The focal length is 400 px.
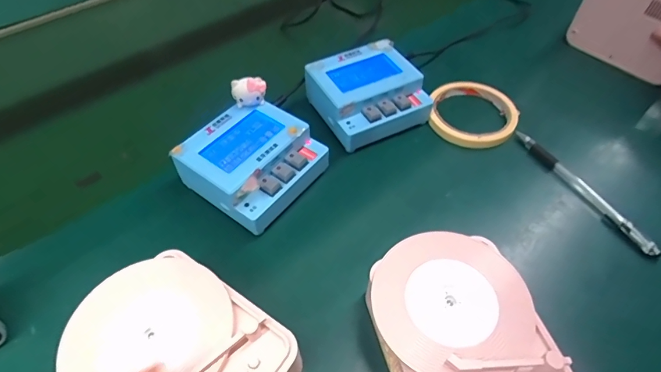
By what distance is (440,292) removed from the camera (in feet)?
0.88

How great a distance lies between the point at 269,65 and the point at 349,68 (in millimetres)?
213

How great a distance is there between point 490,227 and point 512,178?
6.9 cm

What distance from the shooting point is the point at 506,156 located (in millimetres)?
411

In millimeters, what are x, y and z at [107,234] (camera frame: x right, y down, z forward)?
(-194, 42, 352)

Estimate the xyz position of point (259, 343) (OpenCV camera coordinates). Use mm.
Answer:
(-44, 98, 251)

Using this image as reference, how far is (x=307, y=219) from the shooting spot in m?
0.36

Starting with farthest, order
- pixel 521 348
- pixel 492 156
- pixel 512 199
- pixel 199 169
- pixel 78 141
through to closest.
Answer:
pixel 78 141
pixel 492 156
pixel 512 199
pixel 199 169
pixel 521 348

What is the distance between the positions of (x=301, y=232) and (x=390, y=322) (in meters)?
0.13

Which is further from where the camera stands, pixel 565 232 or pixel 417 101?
pixel 417 101

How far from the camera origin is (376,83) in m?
0.40

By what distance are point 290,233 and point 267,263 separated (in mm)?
33

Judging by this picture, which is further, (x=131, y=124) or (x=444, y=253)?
(x=131, y=124)

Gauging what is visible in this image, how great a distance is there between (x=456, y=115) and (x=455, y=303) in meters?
0.28

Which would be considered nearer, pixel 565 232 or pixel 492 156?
pixel 565 232

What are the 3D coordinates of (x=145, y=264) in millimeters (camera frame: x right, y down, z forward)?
(-129, 55, 280)

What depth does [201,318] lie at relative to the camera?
0.849 ft

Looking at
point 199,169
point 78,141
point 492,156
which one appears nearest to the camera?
point 199,169

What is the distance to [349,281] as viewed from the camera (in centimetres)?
33.7

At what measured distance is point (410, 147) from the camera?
41.1 centimetres

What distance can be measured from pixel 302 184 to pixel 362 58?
0.17m

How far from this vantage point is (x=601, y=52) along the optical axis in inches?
19.68

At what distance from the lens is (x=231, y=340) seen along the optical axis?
0.24 metres
